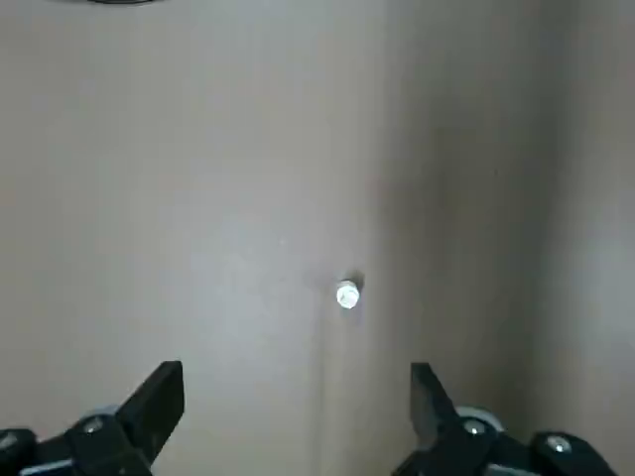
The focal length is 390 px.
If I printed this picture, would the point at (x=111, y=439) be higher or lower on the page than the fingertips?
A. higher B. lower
B

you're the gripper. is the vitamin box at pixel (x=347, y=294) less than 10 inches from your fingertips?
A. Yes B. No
B

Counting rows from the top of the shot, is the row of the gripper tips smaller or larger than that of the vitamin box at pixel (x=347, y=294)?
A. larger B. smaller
A

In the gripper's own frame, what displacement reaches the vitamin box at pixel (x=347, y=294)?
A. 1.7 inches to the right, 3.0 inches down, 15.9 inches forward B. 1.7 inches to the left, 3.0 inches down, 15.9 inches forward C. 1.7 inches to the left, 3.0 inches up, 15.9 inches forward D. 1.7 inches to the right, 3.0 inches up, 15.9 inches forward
A

